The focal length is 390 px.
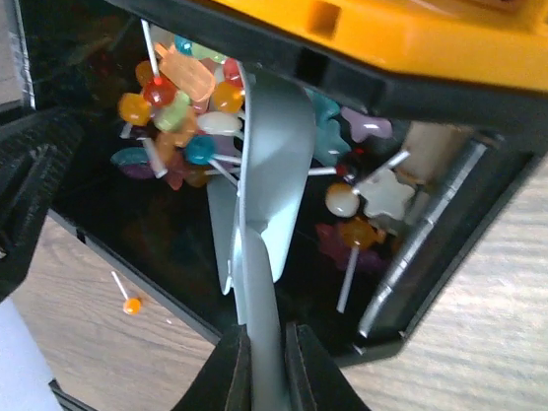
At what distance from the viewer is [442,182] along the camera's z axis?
10.8cm

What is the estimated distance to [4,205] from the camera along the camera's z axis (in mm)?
169

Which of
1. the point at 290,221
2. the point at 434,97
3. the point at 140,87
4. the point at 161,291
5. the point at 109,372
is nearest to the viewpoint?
the point at 434,97

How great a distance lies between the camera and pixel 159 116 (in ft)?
0.596

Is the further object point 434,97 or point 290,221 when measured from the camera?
point 290,221

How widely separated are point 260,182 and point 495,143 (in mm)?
62

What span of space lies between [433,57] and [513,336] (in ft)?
0.489

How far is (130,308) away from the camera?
13.14 inches

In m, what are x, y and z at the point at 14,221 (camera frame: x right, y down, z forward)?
(-0.114, 0.007, 0.164)

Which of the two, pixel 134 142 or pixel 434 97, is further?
pixel 134 142

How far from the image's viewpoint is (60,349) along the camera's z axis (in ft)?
1.737

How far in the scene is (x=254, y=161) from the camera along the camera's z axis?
111 millimetres

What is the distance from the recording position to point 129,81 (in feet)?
0.599

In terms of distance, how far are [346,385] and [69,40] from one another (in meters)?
0.161

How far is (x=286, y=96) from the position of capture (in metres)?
0.108

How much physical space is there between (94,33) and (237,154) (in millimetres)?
80

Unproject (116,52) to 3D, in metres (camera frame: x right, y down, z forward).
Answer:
(-0.071, -0.069, 0.170)

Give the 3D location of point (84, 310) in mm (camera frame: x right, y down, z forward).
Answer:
(-213, 118, 422)

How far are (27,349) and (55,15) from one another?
663 mm

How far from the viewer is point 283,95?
0.108 m

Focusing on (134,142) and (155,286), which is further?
(134,142)

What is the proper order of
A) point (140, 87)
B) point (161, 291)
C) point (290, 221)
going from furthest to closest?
point (140, 87)
point (161, 291)
point (290, 221)

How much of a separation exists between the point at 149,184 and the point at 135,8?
11.6 centimetres
